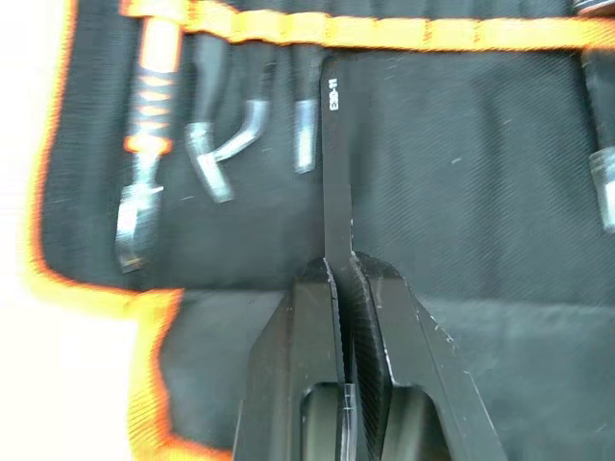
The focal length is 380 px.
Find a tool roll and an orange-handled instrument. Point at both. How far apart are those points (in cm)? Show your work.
Tool roll: pixel (186, 124), depth: about 11.2 cm
Orange-handled instrument: pixel (155, 84), depth: about 11.1 cm
Difference in the image plane: about 1.5 cm
Depth difference = 11.2 - 11.1 = 0.1 cm
Straight-line distance = sqrt(difference in the image plane^2 + depth difference^2) = sqrt(1.5^2 + 0.1^2) = 1.5 cm
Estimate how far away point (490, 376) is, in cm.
10.1
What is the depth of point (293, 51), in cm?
11.9
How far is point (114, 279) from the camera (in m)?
0.102
